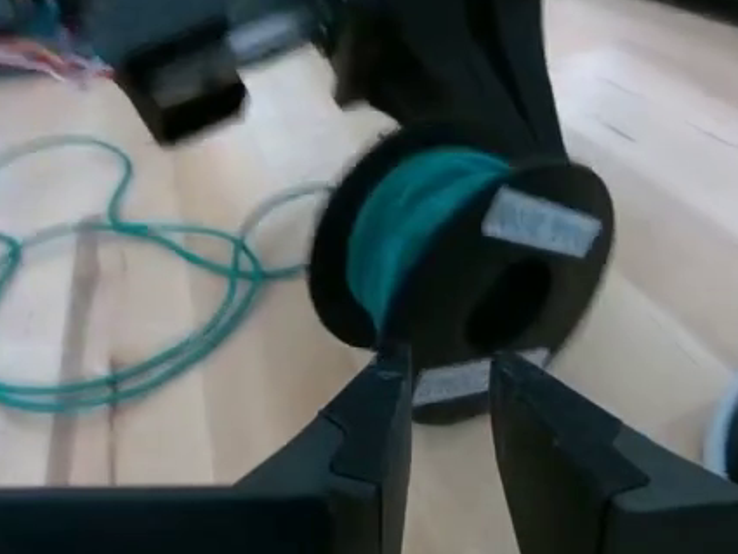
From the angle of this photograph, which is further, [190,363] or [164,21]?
[190,363]

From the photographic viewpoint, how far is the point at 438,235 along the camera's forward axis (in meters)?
0.110

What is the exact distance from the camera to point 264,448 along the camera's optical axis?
0.147 meters

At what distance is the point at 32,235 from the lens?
25.4 centimetres

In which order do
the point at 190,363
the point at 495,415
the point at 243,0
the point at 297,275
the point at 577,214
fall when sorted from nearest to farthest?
the point at 495,415, the point at 577,214, the point at 243,0, the point at 190,363, the point at 297,275

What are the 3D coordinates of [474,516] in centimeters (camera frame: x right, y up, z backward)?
(2.4, -5.3, -12.3)

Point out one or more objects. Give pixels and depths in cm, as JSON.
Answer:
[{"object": "black flat-flanged plastic spool", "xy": [461, 271], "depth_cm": 11.6}]

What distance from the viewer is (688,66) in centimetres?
27.4

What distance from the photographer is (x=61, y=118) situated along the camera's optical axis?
36.0cm

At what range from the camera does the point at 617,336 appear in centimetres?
15.3

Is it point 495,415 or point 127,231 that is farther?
point 127,231

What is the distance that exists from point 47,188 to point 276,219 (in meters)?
0.138

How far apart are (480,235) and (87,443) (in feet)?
0.404

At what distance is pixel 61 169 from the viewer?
0.990ft

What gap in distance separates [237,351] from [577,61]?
245mm

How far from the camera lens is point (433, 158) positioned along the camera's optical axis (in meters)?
0.126

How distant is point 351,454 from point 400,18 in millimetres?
122

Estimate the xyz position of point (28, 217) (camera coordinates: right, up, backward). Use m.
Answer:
(-0.158, 0.027, -0.268)
